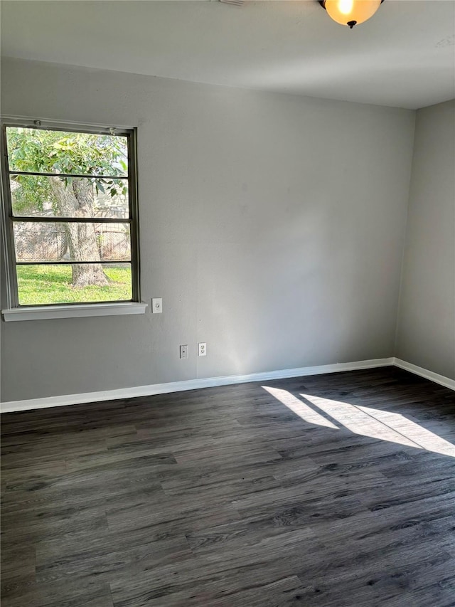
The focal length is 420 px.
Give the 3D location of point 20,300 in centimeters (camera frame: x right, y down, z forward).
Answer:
(-153, -2, 309)

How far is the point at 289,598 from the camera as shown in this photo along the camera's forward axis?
5.30 feet

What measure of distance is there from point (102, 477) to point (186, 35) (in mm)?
2560

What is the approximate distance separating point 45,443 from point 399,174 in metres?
3.85

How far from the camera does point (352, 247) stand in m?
4.02

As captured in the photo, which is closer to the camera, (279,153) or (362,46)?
(362,46)

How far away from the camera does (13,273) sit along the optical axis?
119 inches

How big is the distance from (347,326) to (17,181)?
3129 mm

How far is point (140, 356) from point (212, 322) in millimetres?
666

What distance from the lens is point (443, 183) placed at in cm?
378

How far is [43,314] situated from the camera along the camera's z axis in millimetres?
3080

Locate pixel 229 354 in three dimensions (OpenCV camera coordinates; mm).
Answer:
(22, 456, 3725)

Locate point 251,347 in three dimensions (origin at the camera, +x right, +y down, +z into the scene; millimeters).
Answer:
(216, 400, 3797)

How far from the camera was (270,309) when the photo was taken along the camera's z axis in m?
3.80

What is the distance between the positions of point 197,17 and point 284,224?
1853 mm

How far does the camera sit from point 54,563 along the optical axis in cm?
176

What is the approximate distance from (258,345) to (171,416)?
110 cm

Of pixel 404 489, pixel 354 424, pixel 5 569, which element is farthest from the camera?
pixel 354 424

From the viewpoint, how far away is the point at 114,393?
3.39 m

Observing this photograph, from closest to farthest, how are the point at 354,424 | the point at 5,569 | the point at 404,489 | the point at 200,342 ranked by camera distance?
1. the point at 5,569
2. the point at 404,489
3. the point at 354,424
4. the point at 200,342

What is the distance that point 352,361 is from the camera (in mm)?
4254

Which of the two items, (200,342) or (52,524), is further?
(200,342)

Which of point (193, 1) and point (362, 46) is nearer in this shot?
point (193, 1)
